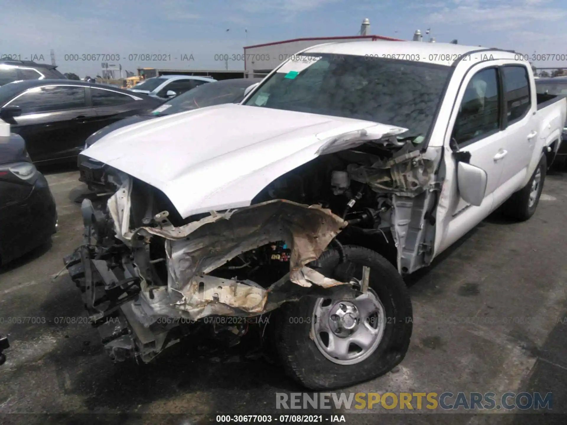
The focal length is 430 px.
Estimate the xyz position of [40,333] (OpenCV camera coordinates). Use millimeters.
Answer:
(-1719, 860, 3053)

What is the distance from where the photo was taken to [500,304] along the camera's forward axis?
11.7 feet

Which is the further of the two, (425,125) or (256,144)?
(425,125)

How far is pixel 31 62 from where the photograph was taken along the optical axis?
31.0 ft

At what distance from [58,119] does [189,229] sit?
597 cm

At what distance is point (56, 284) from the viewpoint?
373 cm

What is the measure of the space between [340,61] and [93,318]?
281 cm

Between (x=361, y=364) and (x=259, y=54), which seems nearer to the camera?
(x=361, y=364)

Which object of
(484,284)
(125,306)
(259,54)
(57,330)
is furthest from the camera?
(259,54)

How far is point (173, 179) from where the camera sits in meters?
2.07

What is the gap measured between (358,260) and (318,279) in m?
0.40

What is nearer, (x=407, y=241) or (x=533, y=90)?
(x=407, y=241)

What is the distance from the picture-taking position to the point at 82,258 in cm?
232

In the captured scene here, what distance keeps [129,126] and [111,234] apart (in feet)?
3.84

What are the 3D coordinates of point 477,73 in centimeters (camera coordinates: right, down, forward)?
(154, -111, 342)

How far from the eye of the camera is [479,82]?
3.46 m

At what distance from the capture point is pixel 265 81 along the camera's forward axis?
4.15m

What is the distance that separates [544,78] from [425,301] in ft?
26.6

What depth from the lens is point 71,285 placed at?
3.71 metres

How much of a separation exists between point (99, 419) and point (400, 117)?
8.74 feet

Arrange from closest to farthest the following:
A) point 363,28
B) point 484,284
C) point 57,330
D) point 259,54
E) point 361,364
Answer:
point 361,364, point 57,330, point 484,284, point 363,28, point 259,54

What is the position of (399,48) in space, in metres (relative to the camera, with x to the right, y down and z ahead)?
(0.98, -1.39, 3.65)

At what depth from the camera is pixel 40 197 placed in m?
3.86
